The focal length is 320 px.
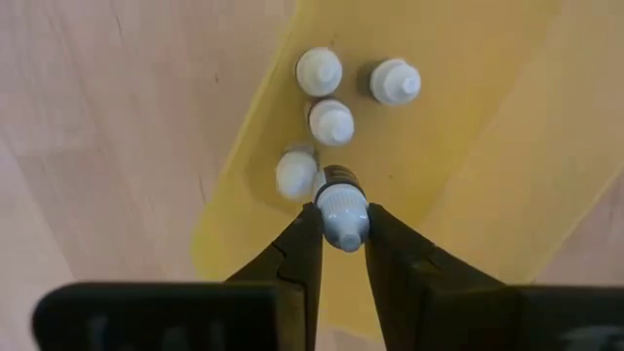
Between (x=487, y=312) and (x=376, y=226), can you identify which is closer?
(x=487, y=312)

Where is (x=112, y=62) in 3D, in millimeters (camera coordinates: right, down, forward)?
(-89, -50, 138)

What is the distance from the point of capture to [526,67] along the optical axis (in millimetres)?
160

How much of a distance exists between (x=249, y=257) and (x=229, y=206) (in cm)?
3.4

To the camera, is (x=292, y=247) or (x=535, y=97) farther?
(x=535, y=97)

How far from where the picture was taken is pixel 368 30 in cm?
14.6

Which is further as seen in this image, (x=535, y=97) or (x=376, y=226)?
(x=535, y=97)

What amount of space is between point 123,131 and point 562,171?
0.787ft

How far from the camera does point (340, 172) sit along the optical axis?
4.64 inches

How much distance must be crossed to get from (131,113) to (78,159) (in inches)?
1.40

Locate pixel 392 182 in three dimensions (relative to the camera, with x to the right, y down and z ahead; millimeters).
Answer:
(44, 4, 173)

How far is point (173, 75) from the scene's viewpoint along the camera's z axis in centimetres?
14.3

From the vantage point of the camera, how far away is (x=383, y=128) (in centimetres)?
16.2

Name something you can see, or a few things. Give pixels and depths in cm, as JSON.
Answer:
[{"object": "dropper bottle", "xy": [340, 207], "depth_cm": 9.7}]

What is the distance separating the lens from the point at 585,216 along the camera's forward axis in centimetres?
19.6

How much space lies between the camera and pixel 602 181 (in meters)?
0.188

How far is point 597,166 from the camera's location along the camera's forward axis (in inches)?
7.25

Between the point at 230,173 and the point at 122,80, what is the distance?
0.064 meters
